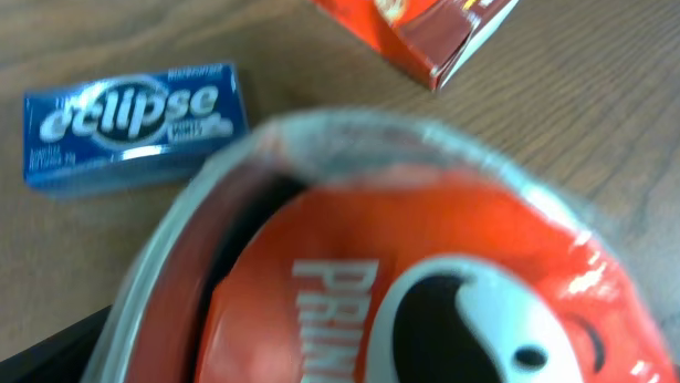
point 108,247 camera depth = 5.2 in
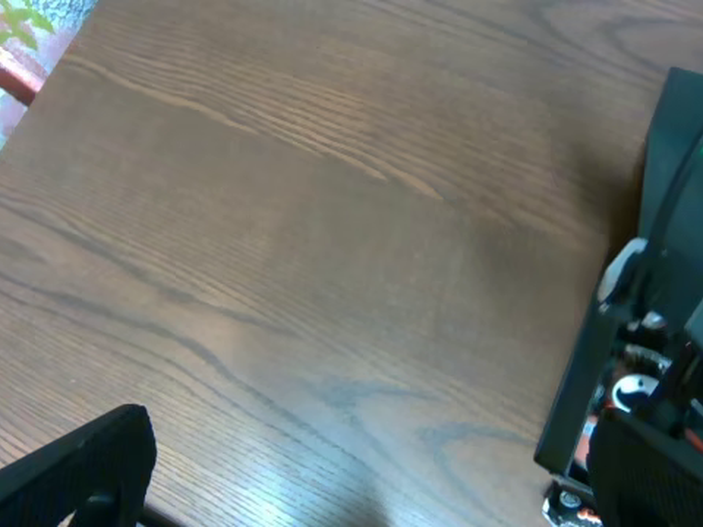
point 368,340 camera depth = 18.0 in
